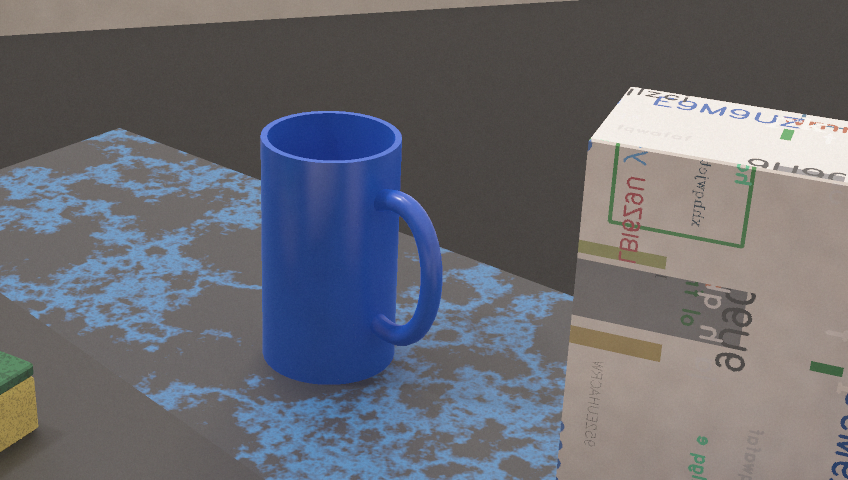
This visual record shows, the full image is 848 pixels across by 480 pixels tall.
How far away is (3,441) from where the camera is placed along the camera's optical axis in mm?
616

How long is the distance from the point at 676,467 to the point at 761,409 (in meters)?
0.041

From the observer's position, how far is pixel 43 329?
2.351 ft

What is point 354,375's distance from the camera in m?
0.686

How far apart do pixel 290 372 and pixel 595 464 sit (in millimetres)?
207

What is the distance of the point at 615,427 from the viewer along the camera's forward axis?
20.25 inches

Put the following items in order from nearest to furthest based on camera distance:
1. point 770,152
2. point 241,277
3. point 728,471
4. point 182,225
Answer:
point 770,152 → point 728,471 → point 241,277 → point 182,225

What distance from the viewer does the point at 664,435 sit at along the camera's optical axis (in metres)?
0.508

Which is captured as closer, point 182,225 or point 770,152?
point 770,152

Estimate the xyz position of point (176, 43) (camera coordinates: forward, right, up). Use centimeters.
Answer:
(365.3, -63.2, 50.2)

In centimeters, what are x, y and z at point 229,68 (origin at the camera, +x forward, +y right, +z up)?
(349.6, -47.5, 41.9)

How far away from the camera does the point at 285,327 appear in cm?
67.8

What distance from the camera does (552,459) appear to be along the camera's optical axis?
635mm

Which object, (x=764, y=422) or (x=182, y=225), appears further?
(x=182, y=225)

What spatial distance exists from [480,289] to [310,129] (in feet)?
0.481

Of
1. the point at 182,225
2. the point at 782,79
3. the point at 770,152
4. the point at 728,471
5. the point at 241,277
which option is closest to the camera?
the point at 770,152

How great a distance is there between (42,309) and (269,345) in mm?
132

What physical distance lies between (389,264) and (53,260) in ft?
0.722

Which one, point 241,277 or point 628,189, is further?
point 241,277

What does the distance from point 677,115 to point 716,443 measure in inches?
4.55

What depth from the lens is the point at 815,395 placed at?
0.481 m

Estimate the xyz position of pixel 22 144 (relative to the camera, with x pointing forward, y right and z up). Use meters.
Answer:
(3.008, -0.844, 0.201)

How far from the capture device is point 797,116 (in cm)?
50.1
